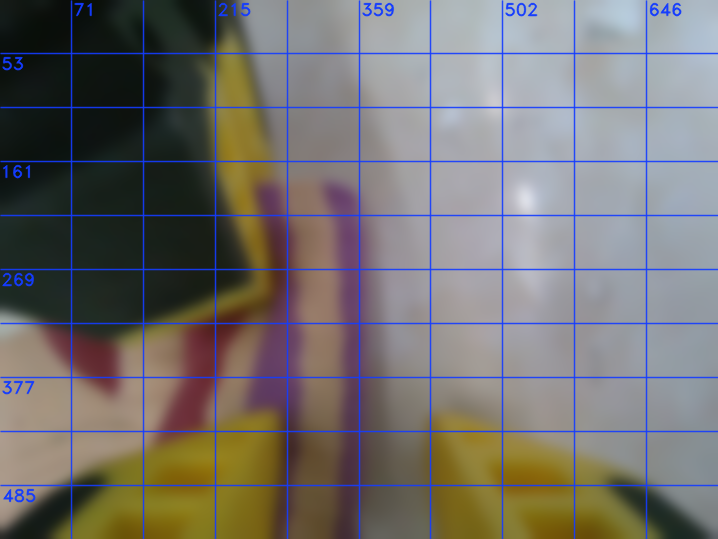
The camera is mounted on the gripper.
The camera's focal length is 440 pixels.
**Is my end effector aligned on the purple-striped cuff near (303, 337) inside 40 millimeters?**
Yes.

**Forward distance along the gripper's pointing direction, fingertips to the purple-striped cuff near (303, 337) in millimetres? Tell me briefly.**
16 millimeters in the pointing direction.

